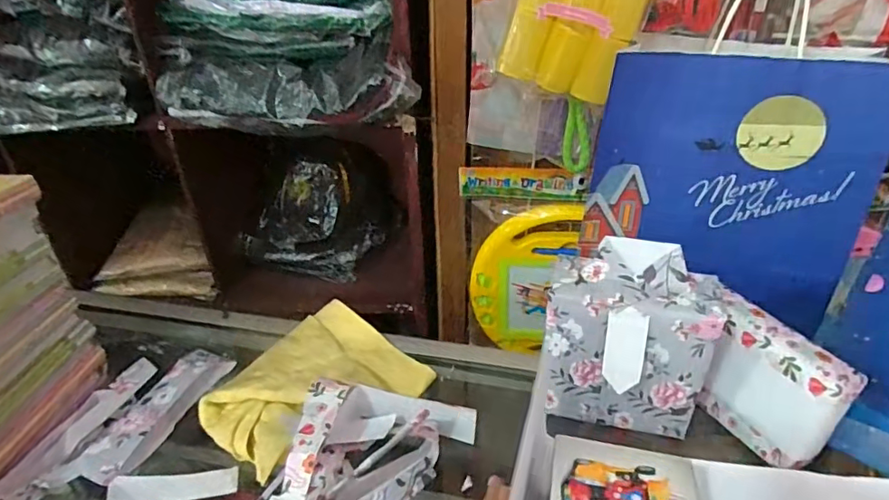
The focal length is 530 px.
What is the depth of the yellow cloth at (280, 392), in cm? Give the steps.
Edges: (231, 455), (387, 340)
True size ≈ 19.0 cm
Apparent size = √((387 − 231)² + (455 − 340)²) = 194 px
Depth = focal length × true size ÷ apparent size = 530 × 19.0 ÷ 194 = 51.9 cm
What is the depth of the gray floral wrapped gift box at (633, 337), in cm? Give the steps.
Edges: (633, 239), (633, 431)
True size ≈ 16.5 cm
Apparent size = 431 − 239 = 192 px
Depth = focal length × true size ÷ apparent size = 530 × 16.5 ÷ 192 = 45.5 cm
